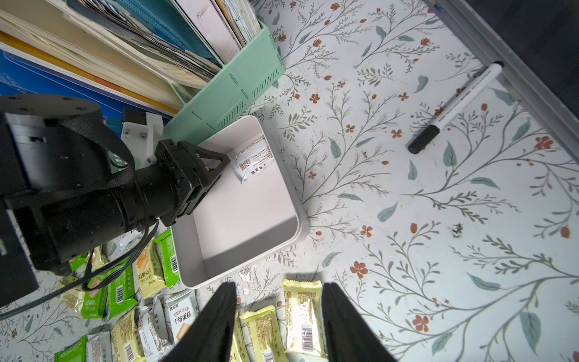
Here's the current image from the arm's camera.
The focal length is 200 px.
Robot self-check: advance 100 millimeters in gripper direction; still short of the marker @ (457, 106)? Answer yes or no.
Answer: Yes.
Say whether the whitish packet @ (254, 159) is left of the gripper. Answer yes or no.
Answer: Yes.
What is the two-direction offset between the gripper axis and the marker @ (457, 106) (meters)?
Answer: 0.22 meters to the right; 0.05 meters up.
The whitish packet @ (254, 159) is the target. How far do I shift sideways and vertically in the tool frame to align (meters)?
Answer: 0.05 meters to the left; 0.04 meters down.
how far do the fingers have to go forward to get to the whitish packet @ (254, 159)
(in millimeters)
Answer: About 248 millimeters.
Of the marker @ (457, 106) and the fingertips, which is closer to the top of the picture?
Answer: The marker @ (457, 106).
